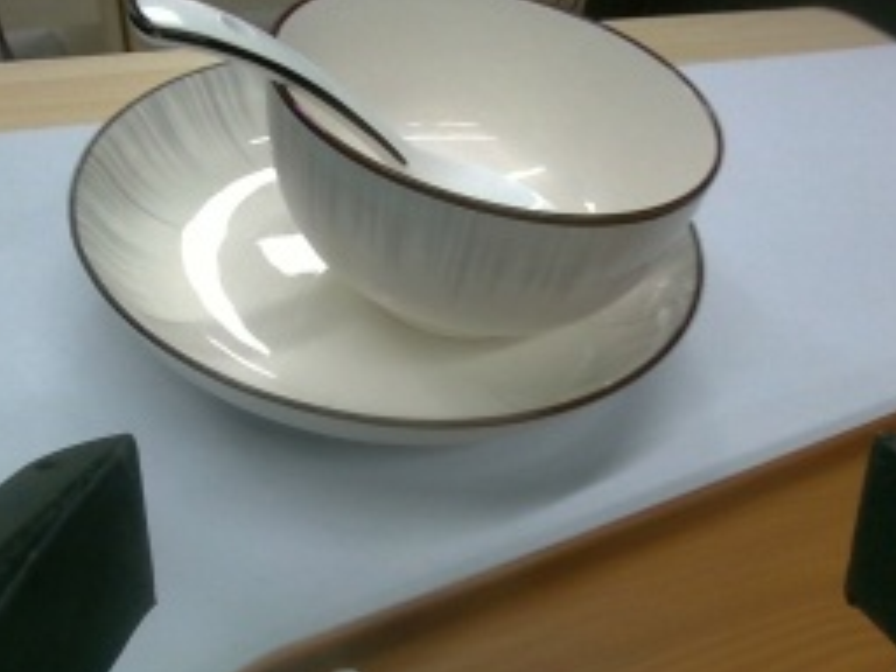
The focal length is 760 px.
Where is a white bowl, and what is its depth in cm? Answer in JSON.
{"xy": [516, 85], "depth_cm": 22.9}
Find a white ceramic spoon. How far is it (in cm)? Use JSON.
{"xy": [243, 40], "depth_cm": 15.6}
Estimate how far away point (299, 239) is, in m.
0.247
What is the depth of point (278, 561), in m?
0.172
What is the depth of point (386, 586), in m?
0.173
